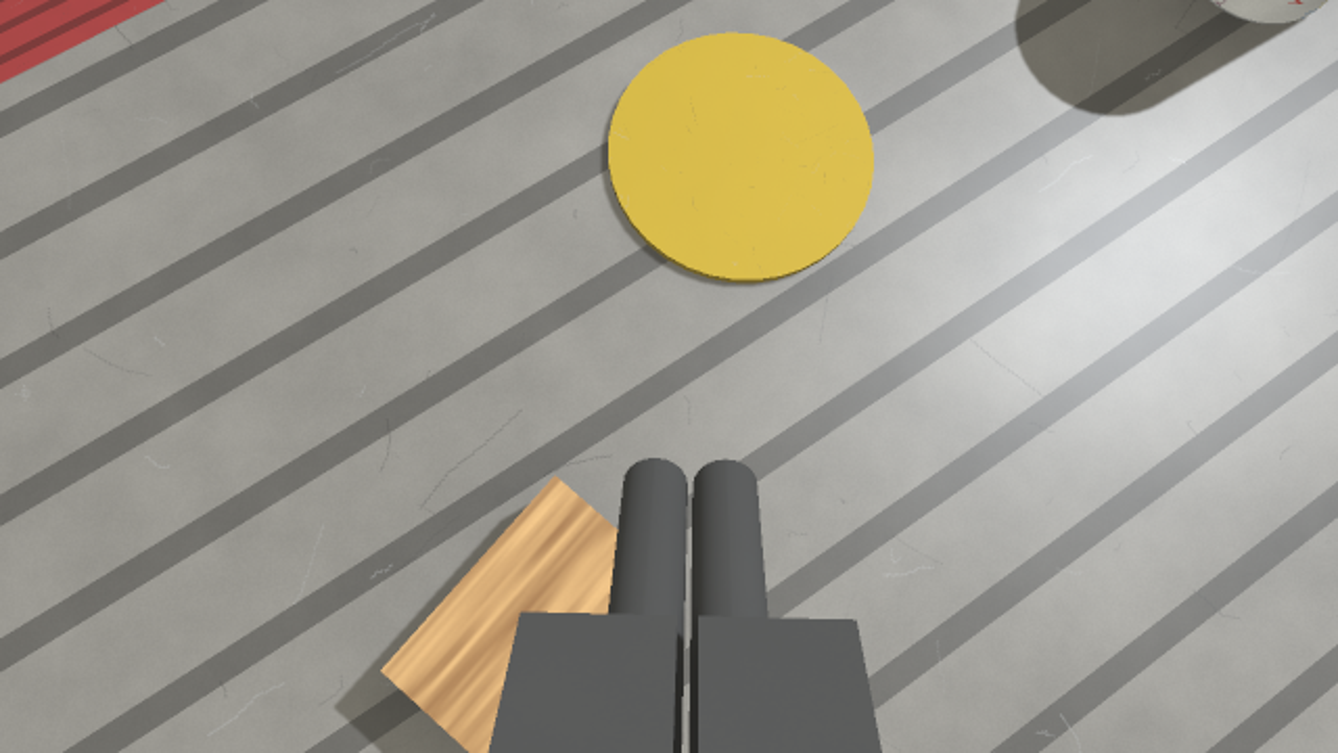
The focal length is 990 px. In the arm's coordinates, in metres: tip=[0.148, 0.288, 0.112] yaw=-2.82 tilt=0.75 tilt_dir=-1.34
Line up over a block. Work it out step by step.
Block: pixel (490, 601)
Where the gripper would land if lowered straight down: (649, 548)
Offset right in the picture ~ -0.048 m
Offset up in the picture ~ -0.019 m
Picture right, in the arm's axes = (cos(yaw), sin(yaw)) = (cos(-2.82), sin(-2.82)) = (-0.949, -0.316)
Picture up, in the arm's axes = (-sin(yaw), cos(yaw)) = (0.316, -0.949)
Move = offset right * picture right + offset up * picture up = -0.048 * (-0.949, -0.316) + (-0.019) * (0.316, -0.949) = (0.040, 0.033) m
New position = tip + move = (0.148, 0.288) + (0.040, 0.033) = (0.188, 0.321) m
Length of the move = sqrt(0.040**2 + 0.033**2) = 0.052 m
Lined up before moving (within 0.02 m)? 0.052 >= 0.02, so no
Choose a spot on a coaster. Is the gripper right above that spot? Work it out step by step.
Coaster: pixel (741, 157)
Where the gripper would land if lowered straight down: (649, 548)
Offset right in the picture ~ 0.031 m
Offset up in the picture ~ 0.143 m
Picture right, in the arm's axes = (cos(yaw), sin(yaw)) = (cos(-2.82), sin(-2.82)) = (-0.949, -0.316)
Picture up, in the arm's axes = (-sin(yaw), cos(yaw)) = (0.316, -0.949)
Move = offset right * picture right + offset up * picture up = 0.031 * (-0.949, -0.316) + 0.143 * (0.316, -0.949) = (0.016, -0.146) m
New position = tip + move = (0.148, 0.288) + (0.016, -0.146) = (0.164, 0.142) m
Length of the move = sqrt(0.016**2 + (-0.146)**2) = 0.147 m
Lined up (within 0.02 m)? 0.147 >= 0.02, so no
